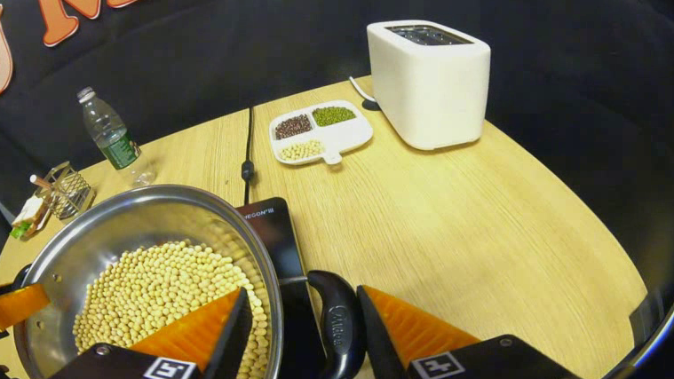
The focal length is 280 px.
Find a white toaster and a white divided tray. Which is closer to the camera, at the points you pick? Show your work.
White toaster: at (427, 58), depth ~ 24.3 cm
White divided tray: at (344, 135), depth ~ 39.7 cm
Compare the depths: 24.3 < 39.7
Closer: white toaster
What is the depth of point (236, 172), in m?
0.426
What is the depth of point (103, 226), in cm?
24.2
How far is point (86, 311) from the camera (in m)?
0.192
